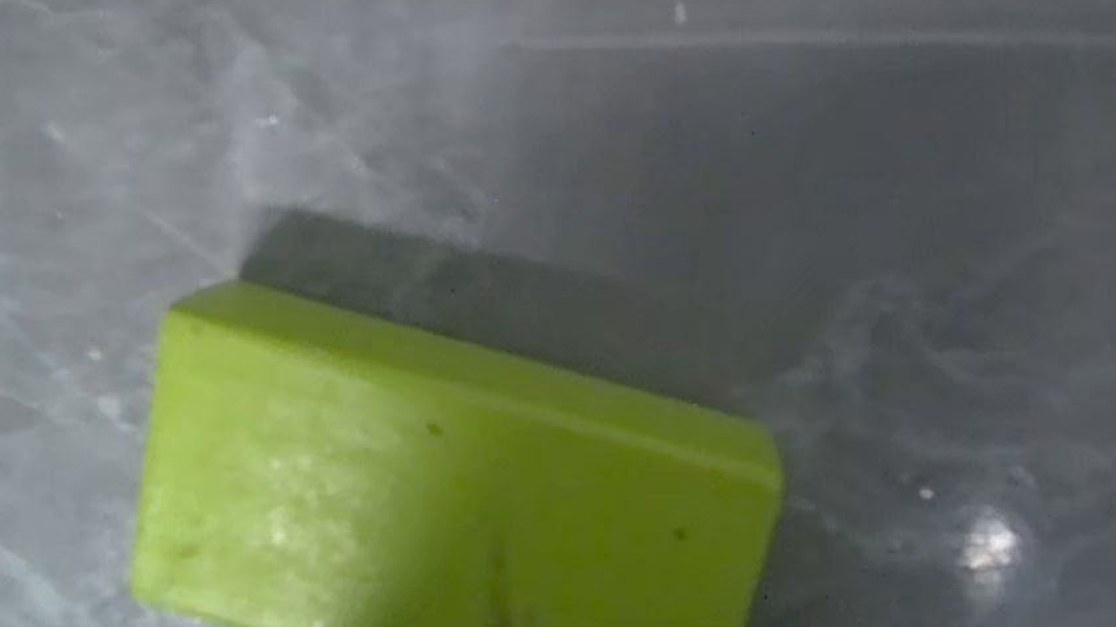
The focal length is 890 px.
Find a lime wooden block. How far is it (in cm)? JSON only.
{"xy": [438, 510], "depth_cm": 8.3}
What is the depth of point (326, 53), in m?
0.09
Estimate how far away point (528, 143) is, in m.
0.09
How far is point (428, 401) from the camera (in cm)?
8.1
